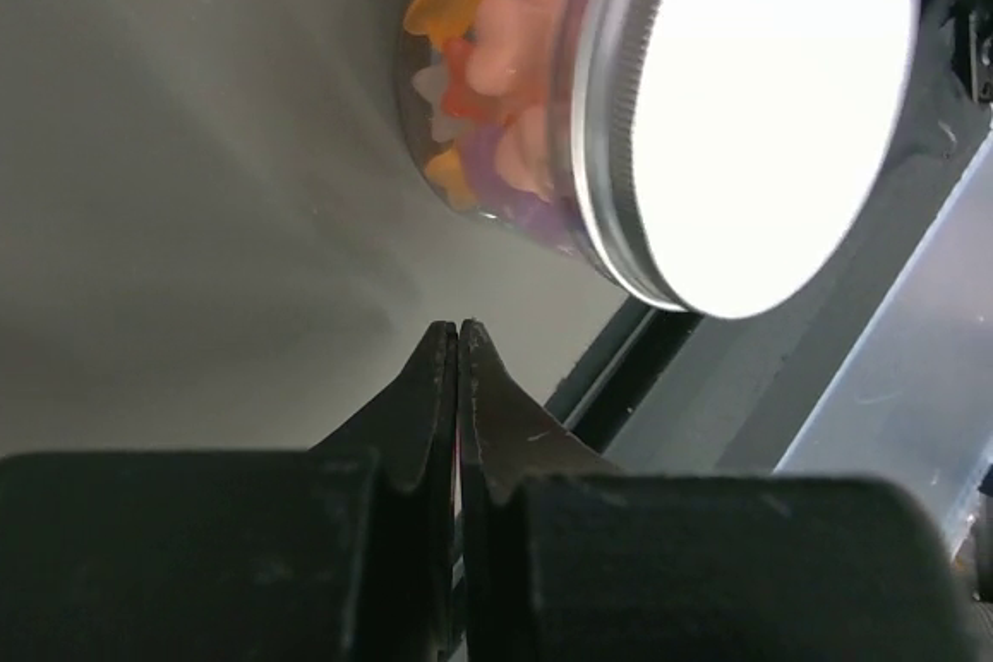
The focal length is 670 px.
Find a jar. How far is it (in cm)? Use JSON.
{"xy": [655, 62], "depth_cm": 9.4}
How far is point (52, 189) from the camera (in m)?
0.111
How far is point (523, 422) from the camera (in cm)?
8.9
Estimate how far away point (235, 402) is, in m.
0.143
